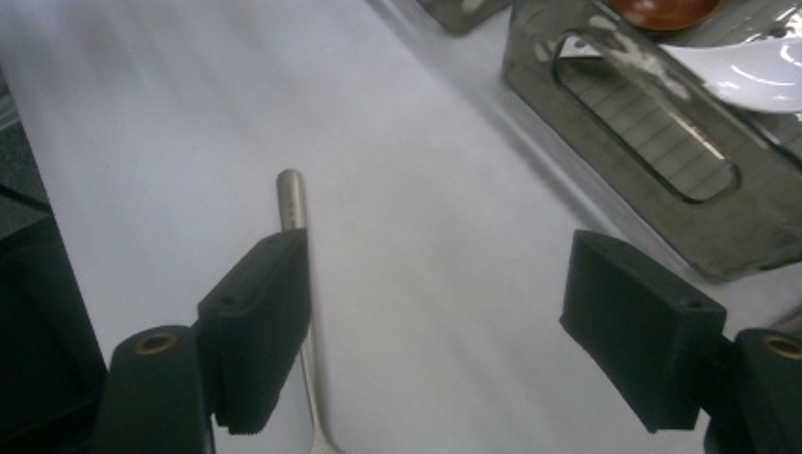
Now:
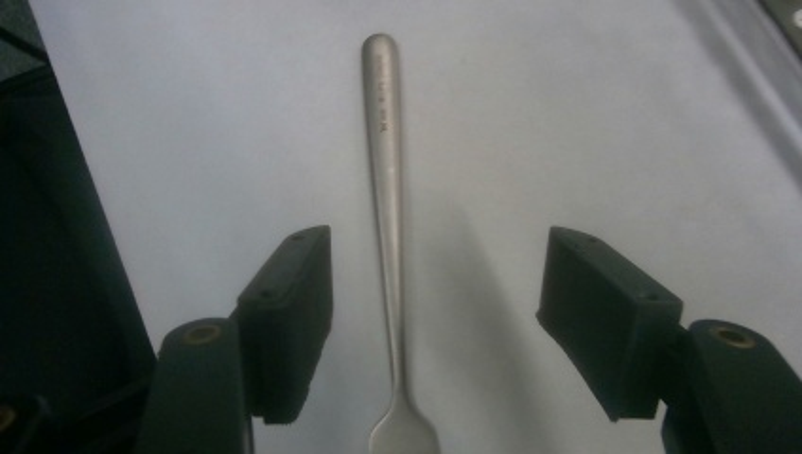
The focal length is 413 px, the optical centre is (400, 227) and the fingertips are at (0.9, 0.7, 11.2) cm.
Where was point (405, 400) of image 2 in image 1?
[325, 436]
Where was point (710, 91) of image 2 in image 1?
[522, 177]
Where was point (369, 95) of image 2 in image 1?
[283, 211]
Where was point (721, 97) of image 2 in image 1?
[531, 179]
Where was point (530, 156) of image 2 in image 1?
[404, 237]
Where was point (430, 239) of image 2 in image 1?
[336, 309]
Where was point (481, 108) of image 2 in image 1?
[364, 209]
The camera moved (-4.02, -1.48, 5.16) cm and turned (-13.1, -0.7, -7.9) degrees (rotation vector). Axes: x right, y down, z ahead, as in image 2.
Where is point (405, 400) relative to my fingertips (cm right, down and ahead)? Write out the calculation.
In image 1: (325, 436)
Lens distortion: small
Without the rotation = (325, 436) rotated by (13.1, 0.7, 7.9) degrees = (316, 317)
Shift in x = 316 - 405 = -89 px
Pixels from centre = 316 - 400 = -84 px
Depth = (focal length × move right - pixels from centre × move ahead) / shift = (413 × (-4.02) - (-84) × 5.16) / (-89) = (-1660.26 - (-433.44)) / (-89) = -1226.82 / (-89) = 13.8 cm
Right of the camera = (x - centre x) × depth / focal length = (405 - 400) × 13.8 / 413 = 0.2 cm
Down from the camera = (y - centre y) × depth / focal length = (400 - 227) × 13.8 / 413 = 5.8 cm
Offset = (right, down, depth) - fingertips = (0.2, 5.8, 13.8) - (0.9, 0.7, 11.2) = (-0.7, 5.1, 2.6) cm
Is that point where the fingertips would close? no
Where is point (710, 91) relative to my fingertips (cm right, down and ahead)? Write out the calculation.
In image 1: (522, 177)
Lens distortion: small
Without the rotation = (522, 177) rotated by (13.1, 0.7, 7.9) degrees = (547, 96)
Shift in x = 547 - 710 = -163 px
Pixels from centre = 547 - 400 = 147 px
Depth = (focal length × move right - pixels from centre × move ahead) / shift = (413 × (-4.02) - 147 × 5.16) / (-163) = (-1660.26 - 758.52) / (-163) = -2418.78 / (-163) = 14.8 cm
Right of the camera = (x - centre x) × depth / focal length = (710 - 400) × 14.8 / 413 = 11.1 cm
Down from the camera = (y - centre y) × depth / focal length = (91 - 227) × 14.8 / 413 = -4.9 cm
Offset = (right, down, depth) - fingertips = (11.1, -4.9, 14.8) - (0.9, 0.7, 11.2) = (10.2, -5.6, 3.6) cm
Is that point where the fingertips would close? no
